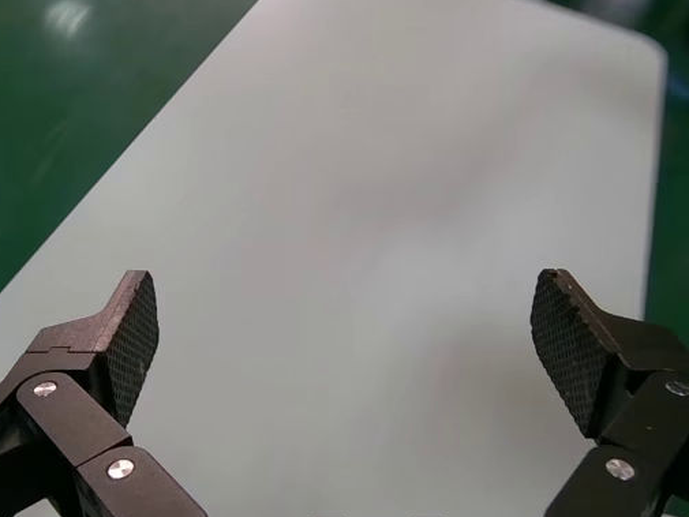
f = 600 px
depth of the spot at (x=489, y=149)
Give it in millimeters. A rough figure will do.
729 millimeters.

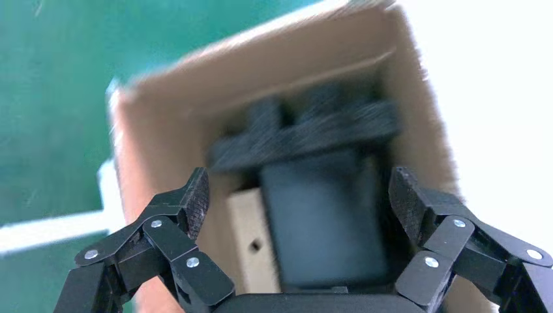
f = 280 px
depth of the spot at (x=87, y=96)
Give it in millimeters. A rough figure will do.
506 millimeters.

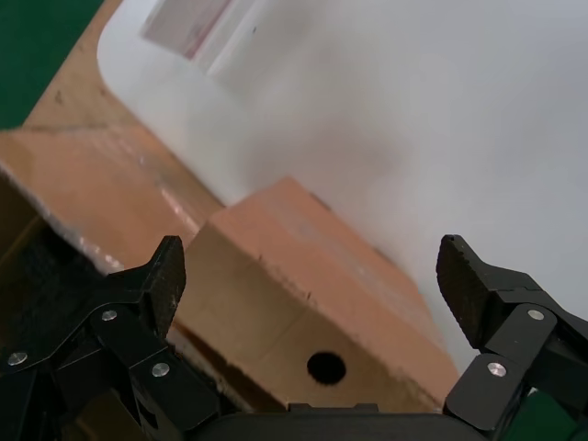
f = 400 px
depth of the spot at (x=319, y=207)
Give it in millimeters. A rough figure will do.
397 millimeters.

